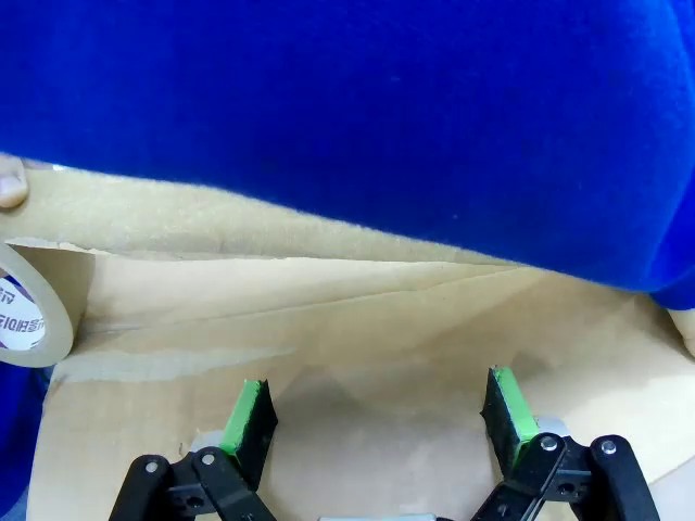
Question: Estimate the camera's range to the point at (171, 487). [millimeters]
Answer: 94 mm

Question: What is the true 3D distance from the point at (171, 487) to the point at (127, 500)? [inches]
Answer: 0.6 in

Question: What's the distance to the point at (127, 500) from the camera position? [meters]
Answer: 0.089 m

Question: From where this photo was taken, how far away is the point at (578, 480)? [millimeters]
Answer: 80 mm

